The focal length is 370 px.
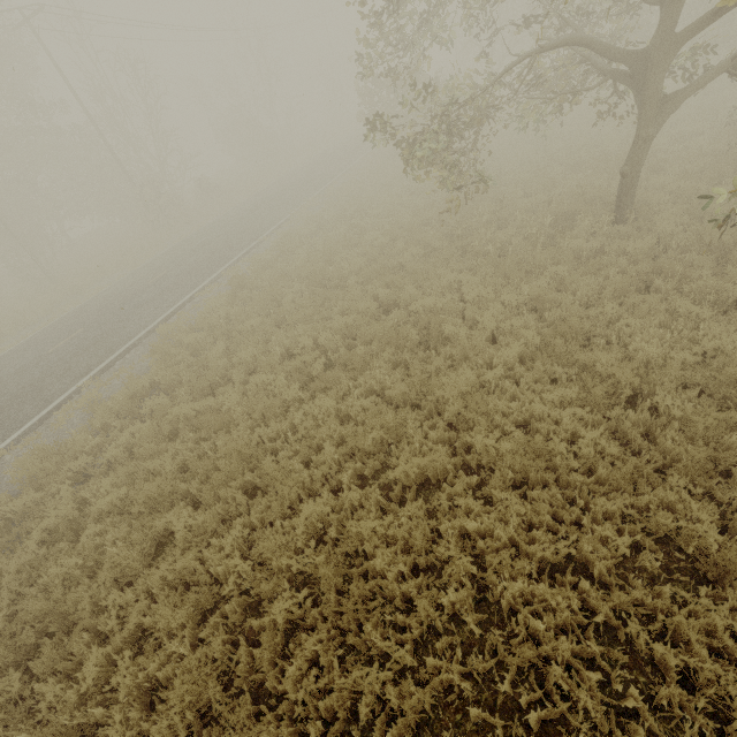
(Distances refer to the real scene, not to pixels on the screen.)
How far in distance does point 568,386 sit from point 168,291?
15096mm

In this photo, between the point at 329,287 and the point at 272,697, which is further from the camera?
the point at 329,287

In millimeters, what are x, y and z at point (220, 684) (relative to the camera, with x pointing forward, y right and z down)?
(4539, -1823, 3894)

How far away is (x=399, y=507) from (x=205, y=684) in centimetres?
314

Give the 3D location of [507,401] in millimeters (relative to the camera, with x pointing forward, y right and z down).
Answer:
(6309, 2376, 562)

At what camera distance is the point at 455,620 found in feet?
14.5

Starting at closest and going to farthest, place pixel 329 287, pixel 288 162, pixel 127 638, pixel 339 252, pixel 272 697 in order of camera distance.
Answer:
pixel 272 697
pixel 127 638
pixel 329 287
pixel 339 252
pixel 288 162

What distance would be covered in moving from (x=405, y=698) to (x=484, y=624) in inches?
46.7

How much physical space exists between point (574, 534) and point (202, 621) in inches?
200

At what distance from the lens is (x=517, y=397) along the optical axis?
6508 mm

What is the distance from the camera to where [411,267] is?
11.2 meters

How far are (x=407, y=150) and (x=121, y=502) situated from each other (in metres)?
11.2

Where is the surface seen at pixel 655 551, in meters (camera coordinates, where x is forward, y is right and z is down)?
(4.39, 3.43, 2.18)

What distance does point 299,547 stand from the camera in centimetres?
564

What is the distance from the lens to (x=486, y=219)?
12.2m

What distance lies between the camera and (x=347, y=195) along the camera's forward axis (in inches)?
765

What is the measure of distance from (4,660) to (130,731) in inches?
101

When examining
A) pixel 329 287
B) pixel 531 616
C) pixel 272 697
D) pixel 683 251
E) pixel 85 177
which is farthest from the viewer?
pixel 85 177

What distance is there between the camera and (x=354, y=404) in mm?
7355

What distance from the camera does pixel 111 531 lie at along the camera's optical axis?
19.7ft

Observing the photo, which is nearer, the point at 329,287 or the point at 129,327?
the point at 329,287

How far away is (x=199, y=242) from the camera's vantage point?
794 inches

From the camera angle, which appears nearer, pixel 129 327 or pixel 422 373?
pixel 422 373
